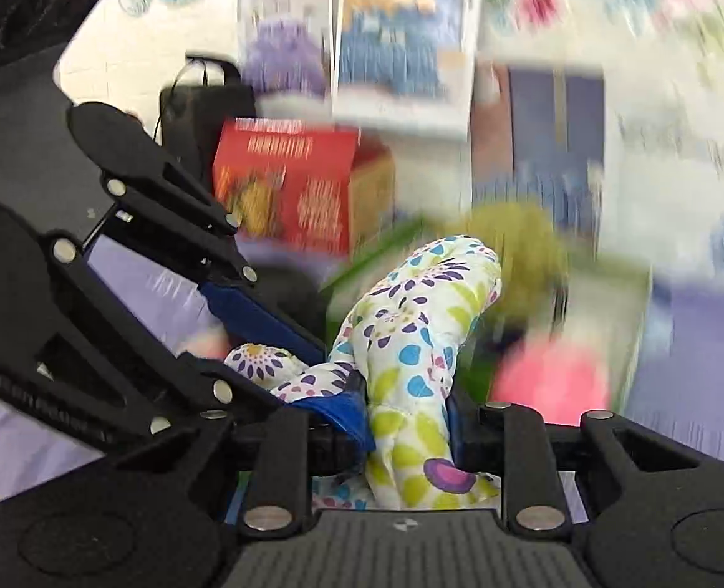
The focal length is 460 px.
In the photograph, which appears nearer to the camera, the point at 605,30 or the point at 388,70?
the point at 605,30

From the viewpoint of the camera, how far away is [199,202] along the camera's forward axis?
0.175 m

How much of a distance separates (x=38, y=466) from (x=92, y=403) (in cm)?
32.0

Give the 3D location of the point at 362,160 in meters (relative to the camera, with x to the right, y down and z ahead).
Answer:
(-0.001, -0.171, 0.583)

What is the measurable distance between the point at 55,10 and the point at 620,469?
0.191 metres

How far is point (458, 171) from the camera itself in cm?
58.6

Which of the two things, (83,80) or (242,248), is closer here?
(242,248)

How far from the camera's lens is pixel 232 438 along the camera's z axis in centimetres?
8.7

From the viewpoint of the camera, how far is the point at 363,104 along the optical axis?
23.33 inches

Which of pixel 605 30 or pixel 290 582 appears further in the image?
pixel 605 30

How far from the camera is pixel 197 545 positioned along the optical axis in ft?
0.168

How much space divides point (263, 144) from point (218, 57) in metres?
0.202

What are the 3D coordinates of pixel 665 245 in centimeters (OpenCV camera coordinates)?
(35.2, -5.3, 45.8)

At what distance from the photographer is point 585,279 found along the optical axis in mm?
448

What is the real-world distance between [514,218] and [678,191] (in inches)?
8.46

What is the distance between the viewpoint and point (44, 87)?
0.122m

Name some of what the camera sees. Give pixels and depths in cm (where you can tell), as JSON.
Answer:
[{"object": "mitt", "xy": [419, 312]}, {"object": "pink jar lid", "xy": [550, 381], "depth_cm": 22.0}, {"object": "red carton", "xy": [301, 194], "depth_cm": 57.4}, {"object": "green box", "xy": [357, 269], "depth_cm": 46.2}]

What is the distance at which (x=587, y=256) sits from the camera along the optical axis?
440 millimetres
